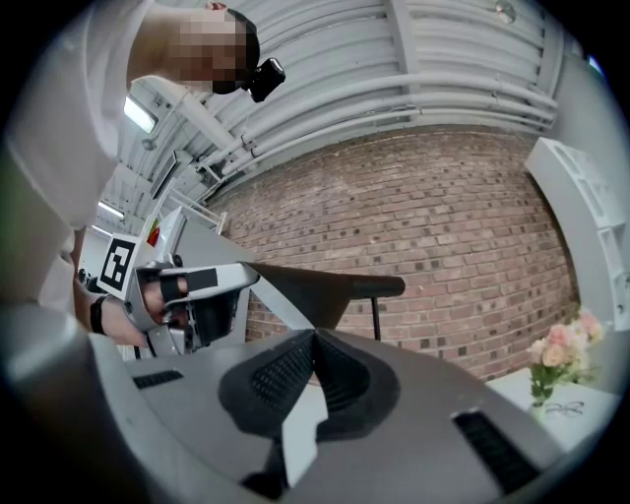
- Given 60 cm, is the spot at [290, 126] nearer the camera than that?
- no
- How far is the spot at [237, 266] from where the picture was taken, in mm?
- 148 mm
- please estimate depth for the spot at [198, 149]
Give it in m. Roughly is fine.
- 1.42 m
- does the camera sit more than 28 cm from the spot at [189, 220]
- yes
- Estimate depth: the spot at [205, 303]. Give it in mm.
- 141 mm
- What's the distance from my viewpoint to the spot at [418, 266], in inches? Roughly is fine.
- 24 in
